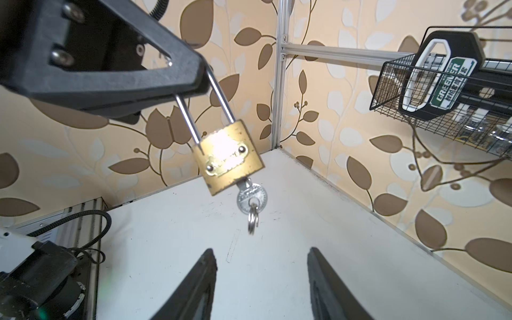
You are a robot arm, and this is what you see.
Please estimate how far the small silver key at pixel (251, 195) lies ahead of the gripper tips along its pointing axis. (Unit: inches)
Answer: Estimated 0.5 in.
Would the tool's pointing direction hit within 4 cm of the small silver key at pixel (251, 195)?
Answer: yes
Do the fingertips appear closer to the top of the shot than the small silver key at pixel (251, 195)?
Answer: No.
